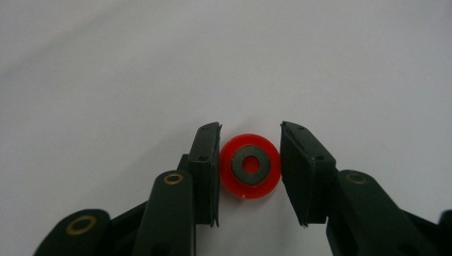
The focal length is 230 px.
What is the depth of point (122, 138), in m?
0.119
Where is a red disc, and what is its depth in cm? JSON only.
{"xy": [245, 191], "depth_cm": 8.9}
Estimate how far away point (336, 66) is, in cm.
15.3
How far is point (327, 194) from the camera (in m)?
0.071
